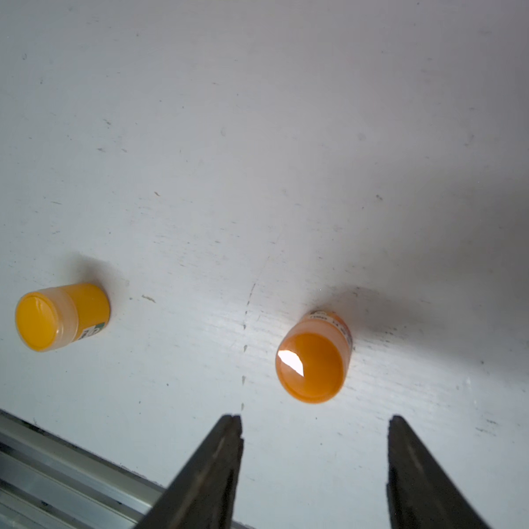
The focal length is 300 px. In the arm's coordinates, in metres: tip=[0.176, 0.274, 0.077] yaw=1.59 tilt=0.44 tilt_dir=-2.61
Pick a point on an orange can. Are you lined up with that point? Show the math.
Orange can: at (61, 314)
Spot straight below the gripper: (326, 377)
Gap right in the image ≈ -0.153 m
Gap up in the image ≈ 0.016 m
Image right, in the arm's axes = (cos(yaw), sin(yaw)) = (cos(1.59), sin(1.59)) = (-0.019, 1.000)
Image up, in the arm's axes = (-sin(yaw), cos(yaw)) = (-1.000, -0.019)
Move = gap right * image right + gap up * image up = -0.153 * (-0.019, 1.000) + 0.016 * (-1.000, -0.019) = (-0.013, -0.153) m
Goal = tip + move = (0.176, 0.274) + (-0.013, -0.153) = (0.163, 0.121) m
Length of the move = sqrt((-0.013)^2 + (-0.153)^2) = 0.154 m
Lined up (within 0.02 m)? 0.154 >= 0.02, so no
